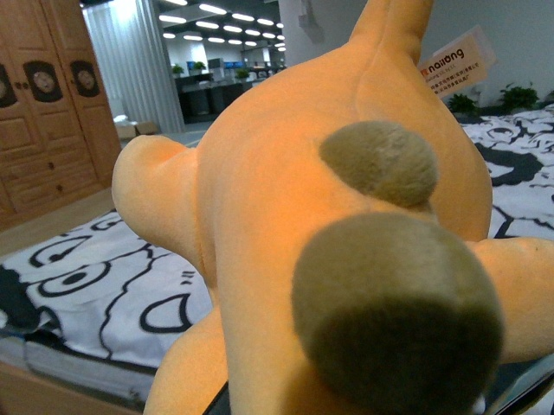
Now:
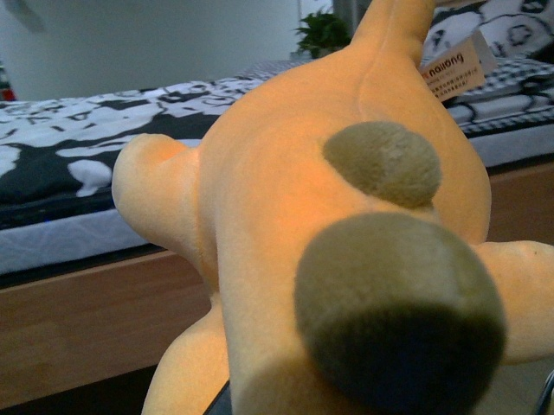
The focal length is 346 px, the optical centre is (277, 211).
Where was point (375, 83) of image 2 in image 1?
moved
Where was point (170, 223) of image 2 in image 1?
moved
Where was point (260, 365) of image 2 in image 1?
moved
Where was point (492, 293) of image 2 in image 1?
on the gripper
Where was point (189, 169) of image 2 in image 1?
moved
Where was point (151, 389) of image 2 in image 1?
on the gripper
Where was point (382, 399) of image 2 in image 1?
on the gripper
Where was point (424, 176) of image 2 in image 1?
on the gripper
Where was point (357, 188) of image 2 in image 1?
moved
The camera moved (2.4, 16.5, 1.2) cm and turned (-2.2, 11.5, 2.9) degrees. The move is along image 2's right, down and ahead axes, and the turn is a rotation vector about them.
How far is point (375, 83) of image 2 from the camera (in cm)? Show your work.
Match in image 1: it moved, so can't triangulate
Depth by eye ~ 12.5 cm
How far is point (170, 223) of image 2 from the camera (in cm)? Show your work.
Match in image 1: it moved, so can't triangulate
Depth by eye ~ 12.8 cm
